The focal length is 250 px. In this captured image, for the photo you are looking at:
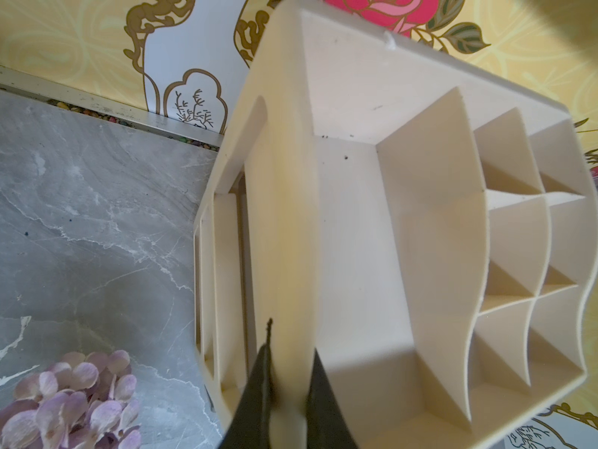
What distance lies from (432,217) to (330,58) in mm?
115

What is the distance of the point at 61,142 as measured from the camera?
265 mm

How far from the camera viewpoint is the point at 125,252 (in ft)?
0.90

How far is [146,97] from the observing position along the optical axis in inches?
12.20

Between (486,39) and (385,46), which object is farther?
(486,39)

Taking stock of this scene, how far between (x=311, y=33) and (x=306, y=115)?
0.04 metres

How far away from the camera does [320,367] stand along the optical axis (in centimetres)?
8.2

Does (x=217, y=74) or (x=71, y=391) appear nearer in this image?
(x=71, y=391)

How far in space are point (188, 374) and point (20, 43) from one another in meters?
0.38

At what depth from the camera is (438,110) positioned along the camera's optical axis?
0.544 feet

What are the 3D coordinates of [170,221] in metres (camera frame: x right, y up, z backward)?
(-0.162, 0.004, -0.304)

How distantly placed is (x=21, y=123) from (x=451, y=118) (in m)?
0.41

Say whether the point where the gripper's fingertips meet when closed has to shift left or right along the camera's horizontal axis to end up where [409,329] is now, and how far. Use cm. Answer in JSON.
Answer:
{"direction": "right", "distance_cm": 8.6}

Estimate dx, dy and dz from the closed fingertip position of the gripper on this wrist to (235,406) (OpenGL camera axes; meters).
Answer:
(-0.033, -0.055, -0.056)

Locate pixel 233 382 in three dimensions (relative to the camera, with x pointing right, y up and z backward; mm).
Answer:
(-44, -97, -166)

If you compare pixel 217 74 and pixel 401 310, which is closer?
pixel 401 310

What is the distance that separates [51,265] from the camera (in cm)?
24.2

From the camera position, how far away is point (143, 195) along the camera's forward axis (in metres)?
0.29

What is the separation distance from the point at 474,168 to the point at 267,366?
0.490ft

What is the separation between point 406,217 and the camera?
0.19 meters

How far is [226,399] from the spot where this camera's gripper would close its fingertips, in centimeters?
9.2

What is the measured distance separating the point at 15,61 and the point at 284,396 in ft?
1.39

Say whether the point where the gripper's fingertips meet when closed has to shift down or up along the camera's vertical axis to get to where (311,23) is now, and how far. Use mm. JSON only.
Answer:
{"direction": "up", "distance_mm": 122}

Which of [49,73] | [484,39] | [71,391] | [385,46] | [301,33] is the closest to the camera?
[301,33]

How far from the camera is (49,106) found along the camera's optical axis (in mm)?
267

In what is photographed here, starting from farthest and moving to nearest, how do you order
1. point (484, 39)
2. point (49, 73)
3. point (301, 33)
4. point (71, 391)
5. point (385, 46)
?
point (49, 73), point (484, 39), point (71, 391), point (385, 46), point (301, 33)

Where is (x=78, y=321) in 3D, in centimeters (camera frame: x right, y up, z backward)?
(-22.6, -9.3, -24.4)
